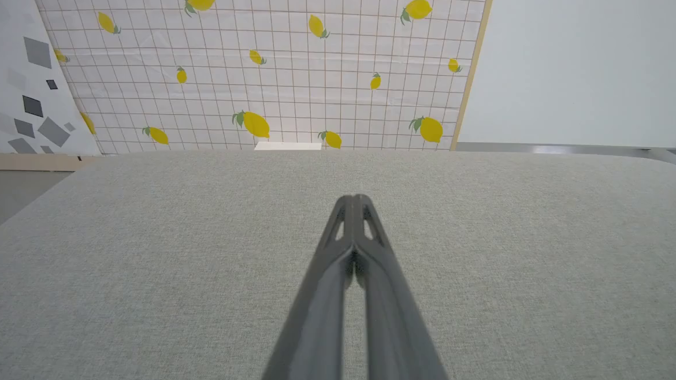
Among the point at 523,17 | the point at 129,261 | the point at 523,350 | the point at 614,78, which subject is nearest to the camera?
the point at 523,350

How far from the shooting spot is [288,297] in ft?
0.775

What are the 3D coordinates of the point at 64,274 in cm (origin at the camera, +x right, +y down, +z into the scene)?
(-25.0, 7.7, 25.3)

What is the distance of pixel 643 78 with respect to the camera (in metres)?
1.014

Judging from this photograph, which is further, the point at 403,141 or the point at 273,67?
the point at 403,141

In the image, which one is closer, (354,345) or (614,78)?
(354,345)

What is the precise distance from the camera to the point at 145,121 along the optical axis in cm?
95.9

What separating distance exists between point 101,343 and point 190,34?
86.2cm

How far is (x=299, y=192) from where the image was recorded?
0.357m

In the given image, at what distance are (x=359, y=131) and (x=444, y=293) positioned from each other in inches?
31.19

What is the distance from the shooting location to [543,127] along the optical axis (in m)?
1.135

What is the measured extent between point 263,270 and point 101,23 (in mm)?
974

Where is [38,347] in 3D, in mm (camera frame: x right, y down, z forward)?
(-218, 116, 197)

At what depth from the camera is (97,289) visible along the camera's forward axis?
24.0 cm

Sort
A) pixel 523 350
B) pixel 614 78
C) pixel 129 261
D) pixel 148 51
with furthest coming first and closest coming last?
pixel 614 78 > pixel 148 51 > pixel 129 261 > pixel 523 350

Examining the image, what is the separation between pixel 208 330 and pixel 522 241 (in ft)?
0.989

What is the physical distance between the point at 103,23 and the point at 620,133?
194.6 centimetres

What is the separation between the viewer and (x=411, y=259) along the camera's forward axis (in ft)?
0.875

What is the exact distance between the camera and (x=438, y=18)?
2.550 ft

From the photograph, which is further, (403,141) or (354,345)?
(403,141)

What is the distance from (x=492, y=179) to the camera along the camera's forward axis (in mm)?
389

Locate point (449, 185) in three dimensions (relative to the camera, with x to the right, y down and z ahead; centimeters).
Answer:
(14.8, -0.7, 37.3)

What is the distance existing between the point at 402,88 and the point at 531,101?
0.581m
